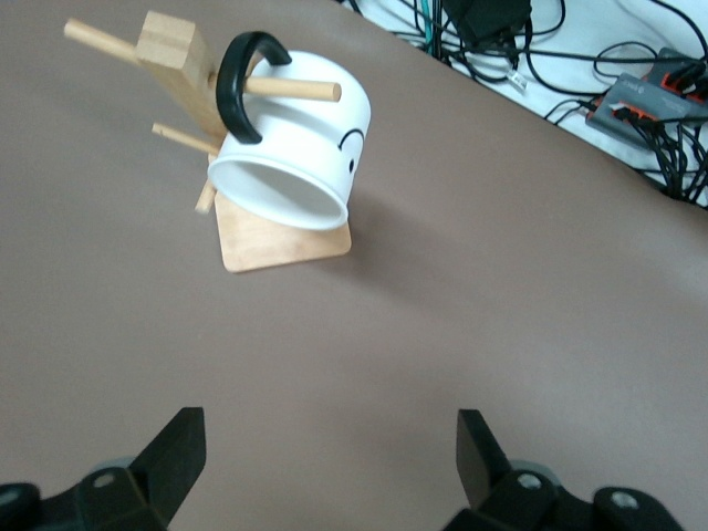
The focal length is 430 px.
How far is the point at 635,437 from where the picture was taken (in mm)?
526

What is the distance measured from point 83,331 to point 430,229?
452mm

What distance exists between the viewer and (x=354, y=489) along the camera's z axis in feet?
1.703

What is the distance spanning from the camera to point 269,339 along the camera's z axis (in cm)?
53.1

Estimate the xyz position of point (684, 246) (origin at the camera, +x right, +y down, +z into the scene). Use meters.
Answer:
(0.418, -0.031, 0.543)

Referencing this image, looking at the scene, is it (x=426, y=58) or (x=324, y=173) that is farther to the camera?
(x=426, y=58)

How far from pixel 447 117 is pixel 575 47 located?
20.6cm

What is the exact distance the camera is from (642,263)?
0.542 meters

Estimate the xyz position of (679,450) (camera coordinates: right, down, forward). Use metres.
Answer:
(0.398, 0.223, 0.526)

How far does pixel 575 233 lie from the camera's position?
54.4 centimetres

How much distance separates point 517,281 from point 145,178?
0.489 metres

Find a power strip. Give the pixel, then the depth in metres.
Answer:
(652,94), 0.518 metres

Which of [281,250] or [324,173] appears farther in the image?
[281,250]

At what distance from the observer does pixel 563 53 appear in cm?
56.6

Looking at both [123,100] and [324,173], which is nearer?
[324,173]

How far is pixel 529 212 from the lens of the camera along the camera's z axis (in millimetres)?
545

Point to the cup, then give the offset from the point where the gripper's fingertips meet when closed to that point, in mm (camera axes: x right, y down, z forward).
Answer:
(294, 144), offset (-26, -135, 83)

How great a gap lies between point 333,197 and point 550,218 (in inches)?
15.11

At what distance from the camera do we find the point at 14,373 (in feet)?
1.722
